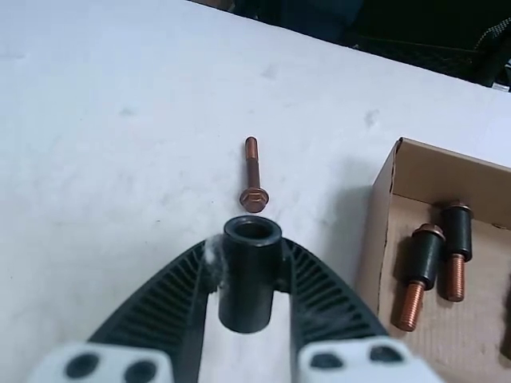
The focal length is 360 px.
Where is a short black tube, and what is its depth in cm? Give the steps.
Location: (249, 272)
Edge pixels: (246, 333), (254, 217)
Apparent span = √((254 − 246)² + (333 − 217)²) = 116 px
True span ≈ 4.1 cm
Distance = focal length × true span / apparent span = 360 × 4.1 / 116 = 12.7 cm
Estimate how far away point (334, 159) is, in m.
0.318
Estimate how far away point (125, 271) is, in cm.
22.5
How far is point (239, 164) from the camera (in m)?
0.300
